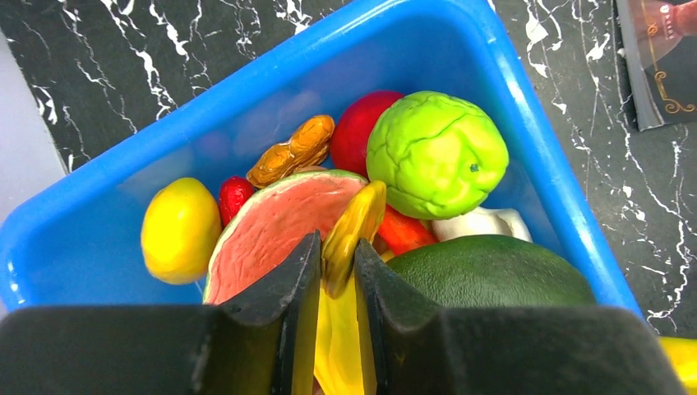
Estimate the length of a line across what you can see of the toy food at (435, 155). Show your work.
Physical size ≈ 6.2 cm
Edges: (396, 102), (473, 207)
Apparent size = √((473 − 396)² + (207 − 102)²) = 130 px
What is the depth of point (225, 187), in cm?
23.8
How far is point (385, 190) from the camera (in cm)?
16.0
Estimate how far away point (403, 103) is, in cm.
17.5
